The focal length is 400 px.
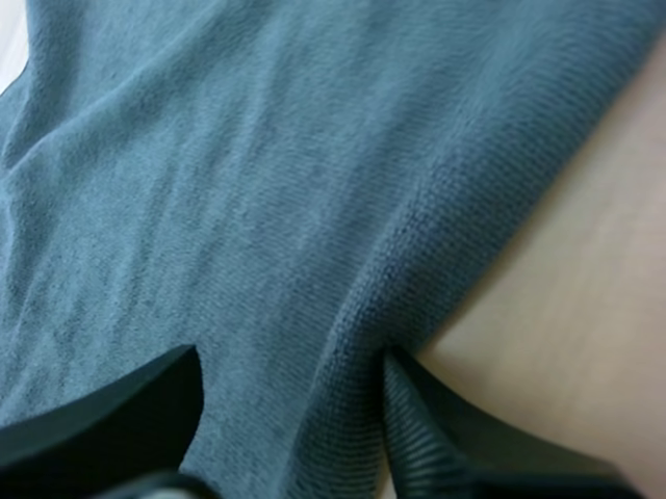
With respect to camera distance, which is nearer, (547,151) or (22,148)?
(547,151)

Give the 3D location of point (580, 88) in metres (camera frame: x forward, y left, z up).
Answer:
(0.105, -0.064, 0.043)

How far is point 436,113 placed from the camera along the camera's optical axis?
0.410ft

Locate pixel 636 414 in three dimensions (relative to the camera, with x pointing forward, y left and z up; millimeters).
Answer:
(93, -69, -38)

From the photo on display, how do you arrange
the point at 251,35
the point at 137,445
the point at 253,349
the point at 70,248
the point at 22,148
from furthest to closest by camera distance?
the point at 22,148 → the point at 70,248 → the point at 251,35 → the point at 253,349 → the point at 137,445

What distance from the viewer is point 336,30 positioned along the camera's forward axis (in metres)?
0.147

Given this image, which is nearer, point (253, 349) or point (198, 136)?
point (253, 349)

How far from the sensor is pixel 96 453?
7.4 cm

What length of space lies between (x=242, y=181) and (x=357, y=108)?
5.2 centimetres

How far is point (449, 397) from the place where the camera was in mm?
86

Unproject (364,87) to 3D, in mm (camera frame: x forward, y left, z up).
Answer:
(139, -9, 57)

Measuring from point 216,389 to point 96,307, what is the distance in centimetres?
9.1

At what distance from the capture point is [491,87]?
0.116 metres

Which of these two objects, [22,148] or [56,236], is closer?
[56,236]

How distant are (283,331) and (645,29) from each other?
13.2 centimetres

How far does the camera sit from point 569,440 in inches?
3.86

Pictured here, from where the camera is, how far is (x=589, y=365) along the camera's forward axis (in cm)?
9.9

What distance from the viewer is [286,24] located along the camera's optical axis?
0.528 ft

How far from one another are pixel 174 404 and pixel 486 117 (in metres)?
0.115

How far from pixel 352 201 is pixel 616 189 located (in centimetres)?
7.3

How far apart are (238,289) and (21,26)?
318 mm

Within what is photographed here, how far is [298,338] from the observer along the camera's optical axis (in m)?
0.136

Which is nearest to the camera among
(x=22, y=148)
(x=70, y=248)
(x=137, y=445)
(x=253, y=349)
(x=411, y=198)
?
(x=137, y=445)
